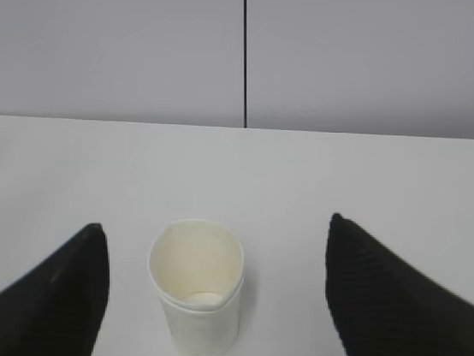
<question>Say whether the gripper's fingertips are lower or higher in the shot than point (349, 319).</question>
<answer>higher</answer>
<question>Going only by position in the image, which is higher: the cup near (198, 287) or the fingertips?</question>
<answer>the fingertips</answer>
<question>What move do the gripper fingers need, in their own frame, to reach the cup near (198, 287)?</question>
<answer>left by 1.3 cm, down by 17.6 cm, forward by 18.2 cm</answer>
